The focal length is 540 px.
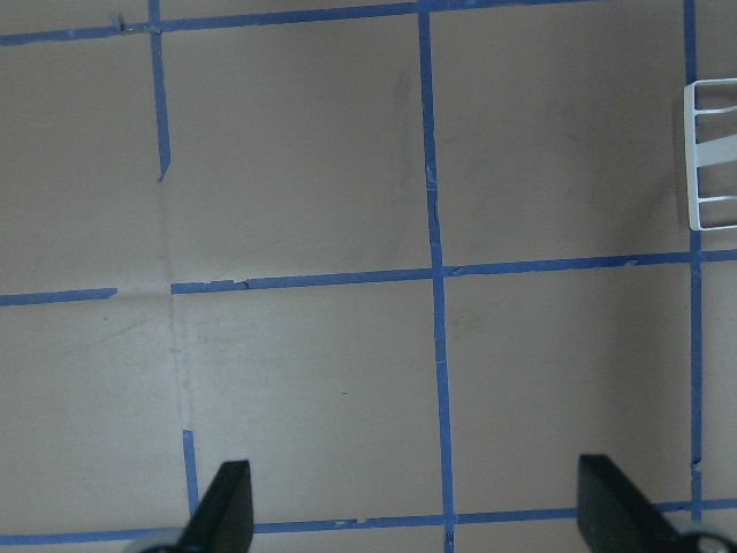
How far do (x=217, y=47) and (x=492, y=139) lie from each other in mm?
260

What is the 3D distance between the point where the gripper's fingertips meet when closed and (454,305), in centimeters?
34.8

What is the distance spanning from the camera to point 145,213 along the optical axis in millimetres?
496

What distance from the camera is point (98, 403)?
0.516 m

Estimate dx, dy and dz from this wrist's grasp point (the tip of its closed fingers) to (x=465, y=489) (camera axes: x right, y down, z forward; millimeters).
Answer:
(81, 147, 358)

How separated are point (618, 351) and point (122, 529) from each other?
512 mm

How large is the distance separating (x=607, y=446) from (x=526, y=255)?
0.201 meters

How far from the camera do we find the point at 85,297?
19.90 inches

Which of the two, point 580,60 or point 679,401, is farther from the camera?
point 679,401

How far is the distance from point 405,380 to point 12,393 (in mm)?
382

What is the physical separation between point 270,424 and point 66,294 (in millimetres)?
229

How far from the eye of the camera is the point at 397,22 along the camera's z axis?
47.3cm

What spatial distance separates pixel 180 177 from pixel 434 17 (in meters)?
0.270

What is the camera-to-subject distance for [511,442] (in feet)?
1.684

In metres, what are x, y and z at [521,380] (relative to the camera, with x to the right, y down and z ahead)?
(0.143, 0.097, 0.507)

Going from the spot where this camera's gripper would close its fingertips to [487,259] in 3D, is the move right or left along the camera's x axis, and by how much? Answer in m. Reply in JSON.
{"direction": "right", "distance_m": 0.097}

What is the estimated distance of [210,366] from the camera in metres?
0.511

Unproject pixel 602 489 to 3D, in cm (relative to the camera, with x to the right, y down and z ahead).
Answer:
(5.6, 5.1, 12.9)

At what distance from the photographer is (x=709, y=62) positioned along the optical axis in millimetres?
473

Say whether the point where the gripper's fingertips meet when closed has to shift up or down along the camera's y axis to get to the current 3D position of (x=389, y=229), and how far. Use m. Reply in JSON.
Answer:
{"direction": "up", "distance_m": 0.102}

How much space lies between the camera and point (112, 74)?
0.482 metres

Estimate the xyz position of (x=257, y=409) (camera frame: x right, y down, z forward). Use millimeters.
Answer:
(-108, 126, 514)

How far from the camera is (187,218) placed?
49.6cm
